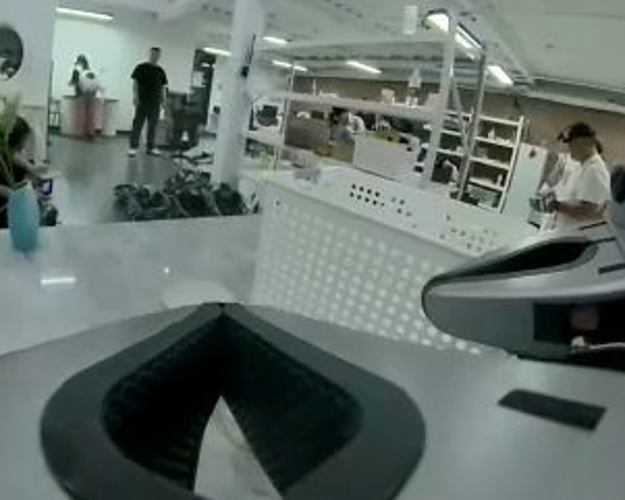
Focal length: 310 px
### What's farther from the viewpoint: the surface at column 412, row 108 or the surface at column 349, row 144?
surface at column 349, row 144

### Find the depth of the surface at column 432, row 214. (in feet) No need to be exact. Just the number.
2

### Can you tell how far the surface at column 100, row 59 is from the camera? (in feet) No need to be exact. Just the number.
11

### Which is nearer to the camera, would you say: the surface at column 279, row 434 or the surface at column 40, row 48?
surface at column 279, row 434

